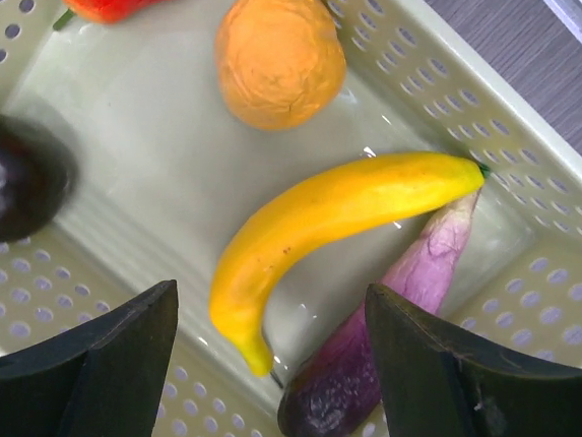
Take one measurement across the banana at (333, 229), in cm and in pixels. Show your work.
True span ≈ 13.5 cm
Endpoints: (218, 331), (423, 151)
Span in pixels = √((423 - 218)² + (331 - 151)²) = 273 px
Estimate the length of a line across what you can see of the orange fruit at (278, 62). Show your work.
True span ≈ 5.3 cm
Endpoints: (215, 62), (345, 62)
Span in pixels = 345 - 215 = 130 px
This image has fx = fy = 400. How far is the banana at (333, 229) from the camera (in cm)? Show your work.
Distance = focal length · true span / span in pixels = 400 · 13.5 / 273 = 19.8 cm
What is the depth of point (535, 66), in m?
0.188
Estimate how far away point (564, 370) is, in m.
0.069
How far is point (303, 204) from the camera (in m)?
0.185
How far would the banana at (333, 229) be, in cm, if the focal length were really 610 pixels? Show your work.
Distance = focal length · true span / span in pixels = 610 · 13.5 / 273 = 30.2 cm
